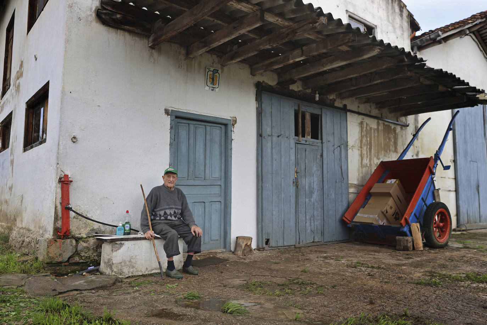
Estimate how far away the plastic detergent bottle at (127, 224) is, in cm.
493.8
